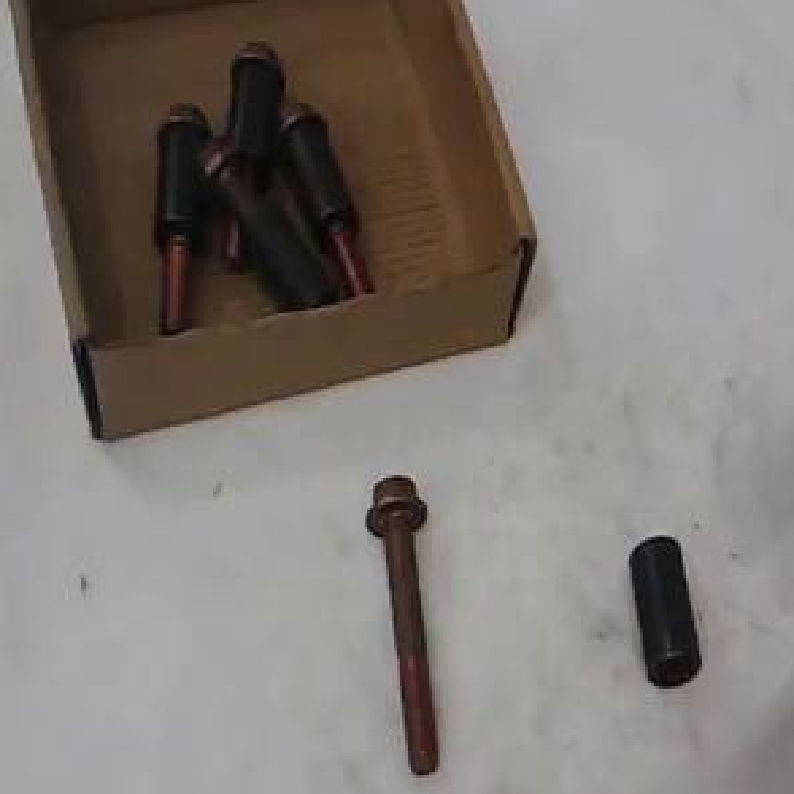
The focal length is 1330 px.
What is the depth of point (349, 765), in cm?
34.6
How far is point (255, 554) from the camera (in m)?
0.366
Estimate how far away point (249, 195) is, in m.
0.386
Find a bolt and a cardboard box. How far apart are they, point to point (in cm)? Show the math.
Bolt: at (411, 638), depth ≈ 35.2 cm
Cardboard box: at (306, 355), depth ≈ 36.9 cm
Offset across the image ≈ 8.3 cm
Depth offset = 36.9 − 35.2 = 1.7 cm
Straight-line distance = √(offset across the image² + depth offset²) = √(8.3² + 1.7²) = 8.5 cm
